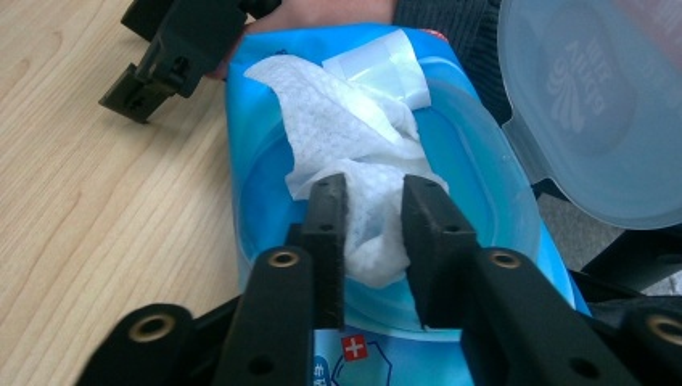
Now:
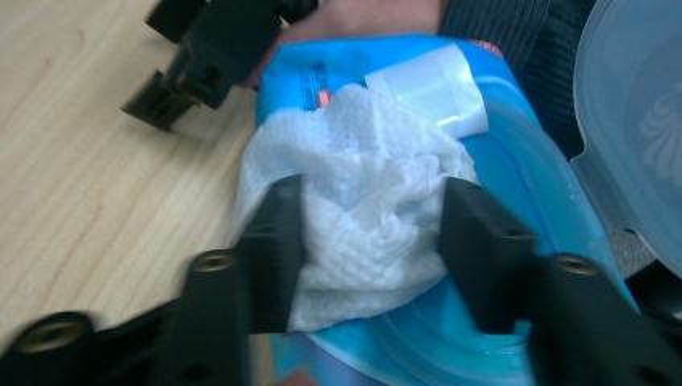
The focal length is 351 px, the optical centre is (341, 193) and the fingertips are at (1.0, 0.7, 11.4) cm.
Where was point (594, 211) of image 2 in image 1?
[521, 166]
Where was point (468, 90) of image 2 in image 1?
[412, 69]
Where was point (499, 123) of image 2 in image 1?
[440, 96]
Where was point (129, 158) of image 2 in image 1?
[107, 148]
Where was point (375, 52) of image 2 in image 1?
[332, 39]
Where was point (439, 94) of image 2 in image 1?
[388, 74]
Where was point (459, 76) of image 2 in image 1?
[404, 57]
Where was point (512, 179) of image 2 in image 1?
[452, 145]
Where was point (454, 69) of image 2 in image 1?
[400, 52]
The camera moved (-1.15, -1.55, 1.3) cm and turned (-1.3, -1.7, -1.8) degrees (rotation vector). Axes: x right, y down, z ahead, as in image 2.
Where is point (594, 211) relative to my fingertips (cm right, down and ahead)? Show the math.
Same point in image 1: (521, 166)
Lens distortion: small
Corrected for the turn = (521, 166) rotated by (1.3, 1.7, 1.8) degrees = (536, 163)
Disparity in x = 536 − 594 = -58 px
Pixels from centre = 536 − 341 = 195 px
Depth = (focal length × move right − pixels from centre × move ahead) ÷ disparity = (351 × (-1.15) − 195 × 1.3) ÷ (-58) = (-403.65 − 253.5) ÷ (-58) = -657.15 ÷ (-58) = 11.3 cm
Right of the camera ≈ 8.3 cm
Down from the camera ≈ 0.6 cm
From the fingertips = (right, down, depth) − fingertips = (8.3, 0.6, 11.3) − (1.0, 0.7, 11.4) = (7.3, -0.1, -0.1) cm
If I closed now, would that point be between the fingertips? no
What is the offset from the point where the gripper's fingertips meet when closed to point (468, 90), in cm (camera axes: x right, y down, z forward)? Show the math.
Same point in image 1: (412, 69)
Lens distortion: small
Corrected for the turn = (412, 69) rotated by (1.3, 1.7, 1.8) degrees = (428, 62)
Disparity in x = 428 − 468 = -40 px
Pixels from centre = 428 − 341 = 87 px
Depth = (focal length × move right − pixels from centre × move ahead) ÷ disparity = (351 × (-1.15) − 87 × 1.3) ÷ (-40) = (-403.65 − 113.1) ÷ (-40) = -516.75 ÷ (-40) = 12.9 cm
Right of the camera = (x − centre x) × depth ÷ focal length = (468 − 341) × 12.9 ÷ 351 = 4.7 cm
Down from the camera = (y − centre y) × depth ÷ focal length = (90 − 193) × 12.9 ÷ 351 = -3.8 cm
From the fingertips = (right, down, depth) − fingertips = (4.7, -3.8, 12.9) − (1.0, 0.7, 11.4) = (3.7, -4.5, 1.5) cm
If I closed now, would that point be between the fingertips? no
